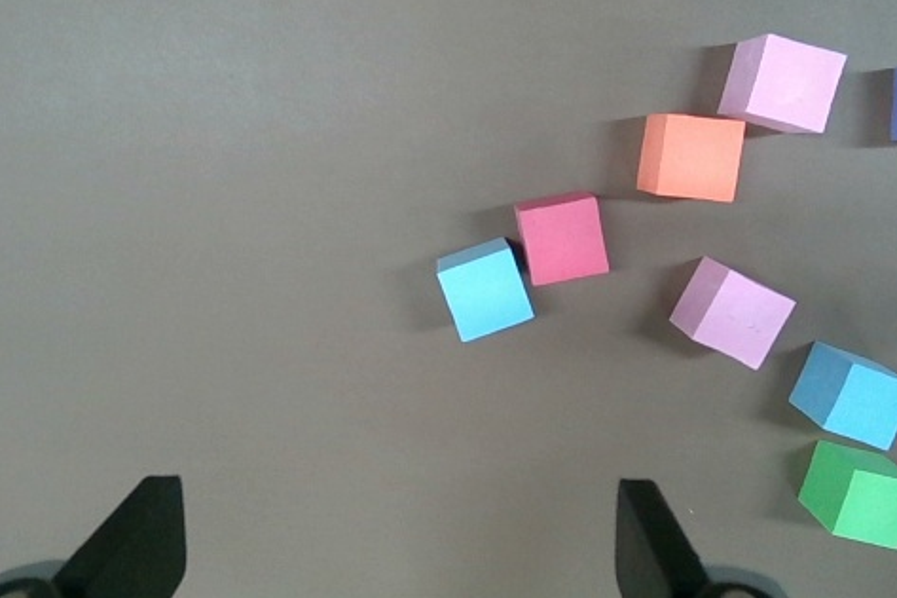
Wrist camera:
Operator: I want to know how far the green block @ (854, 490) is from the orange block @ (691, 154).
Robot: about 312 millimeters
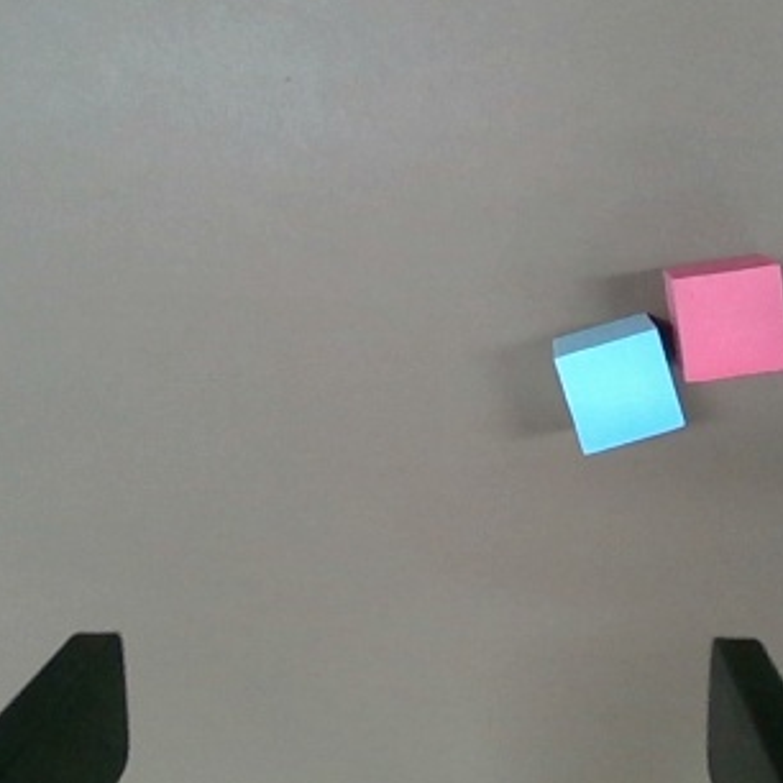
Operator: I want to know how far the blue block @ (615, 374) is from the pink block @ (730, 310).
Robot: about 73 millimeters
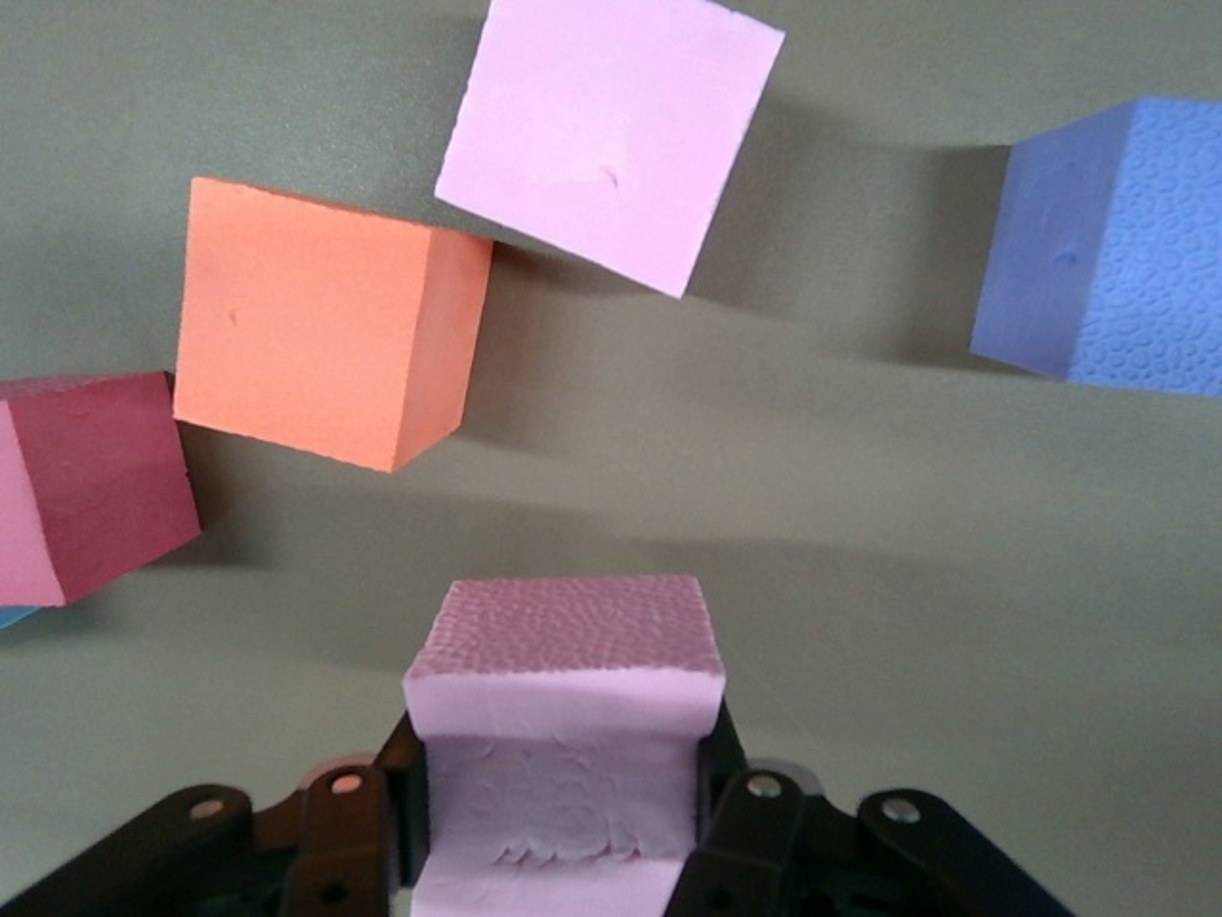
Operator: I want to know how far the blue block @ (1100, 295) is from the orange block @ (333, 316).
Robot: about 178 millimeters
